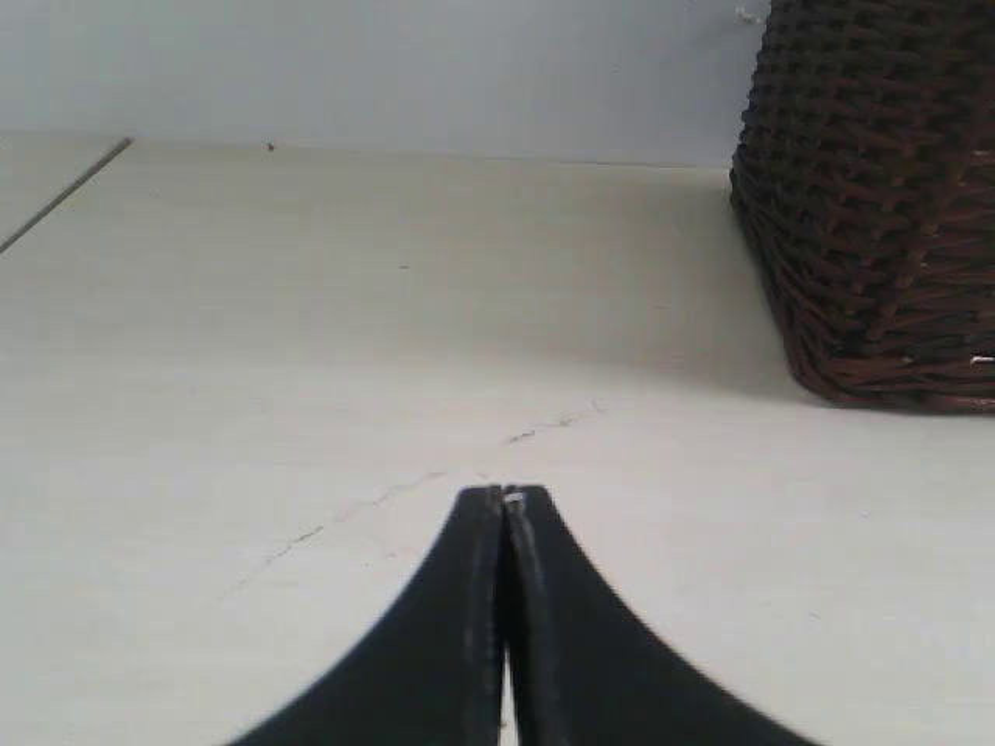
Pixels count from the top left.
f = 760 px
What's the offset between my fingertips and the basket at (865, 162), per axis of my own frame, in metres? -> right: 0.177, up: 0.021, forward: 0.278
